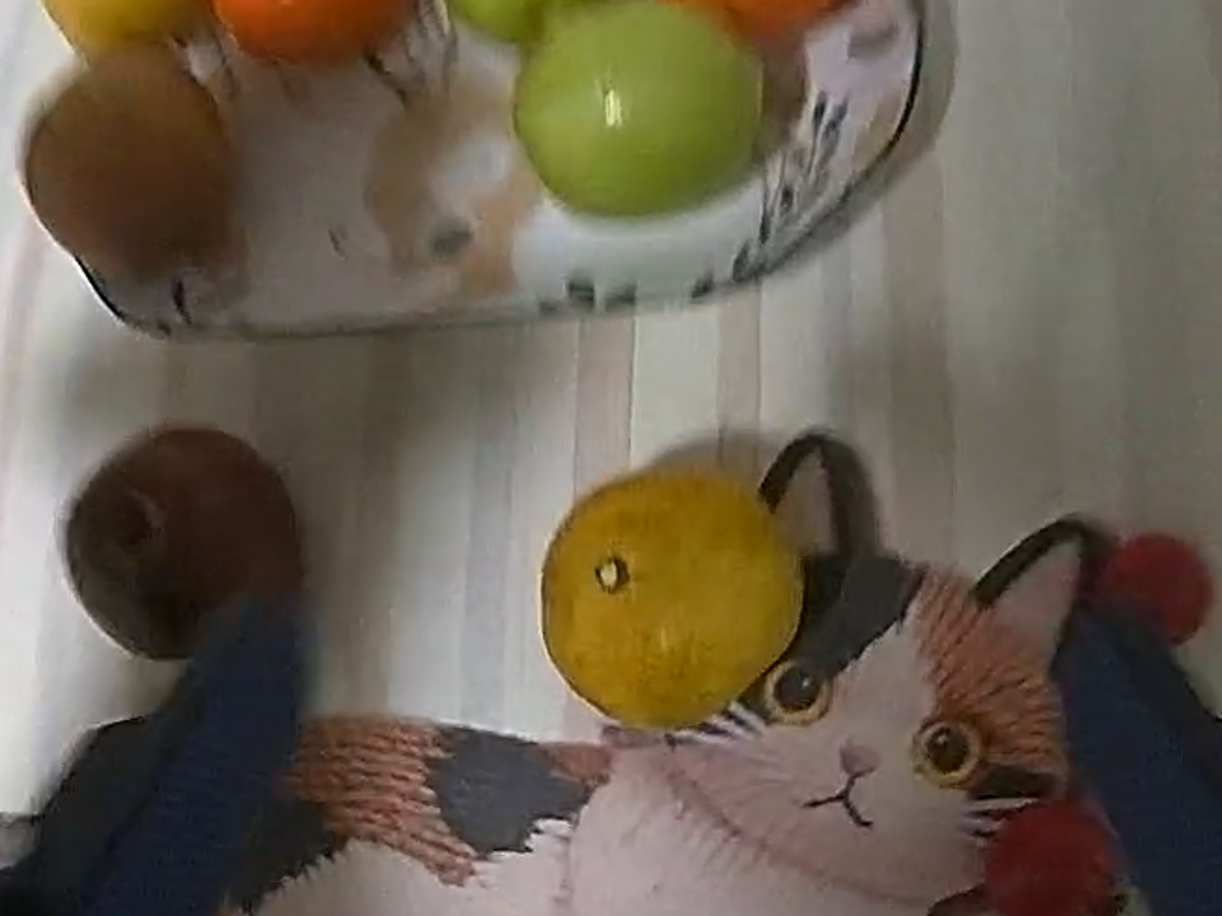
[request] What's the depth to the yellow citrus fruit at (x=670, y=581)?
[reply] About 22.6 cm from the camera.
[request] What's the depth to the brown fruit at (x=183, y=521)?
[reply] About 26.3 cm from the camera.
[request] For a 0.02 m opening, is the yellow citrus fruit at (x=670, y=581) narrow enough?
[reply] no
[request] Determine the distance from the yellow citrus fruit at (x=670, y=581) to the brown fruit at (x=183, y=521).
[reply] The distance is about 12.6 cm.
